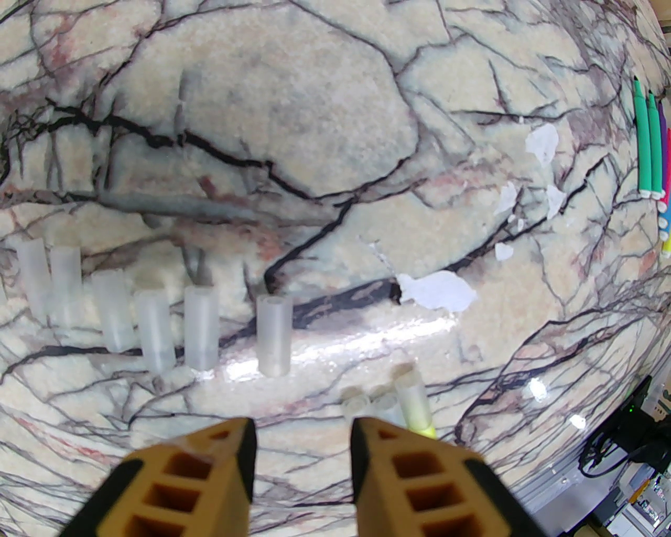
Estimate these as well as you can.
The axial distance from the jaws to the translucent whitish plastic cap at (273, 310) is 5.9cm.
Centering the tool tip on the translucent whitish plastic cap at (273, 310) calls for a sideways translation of 0.5cm left.
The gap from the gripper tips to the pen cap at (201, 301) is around 7.3cm.
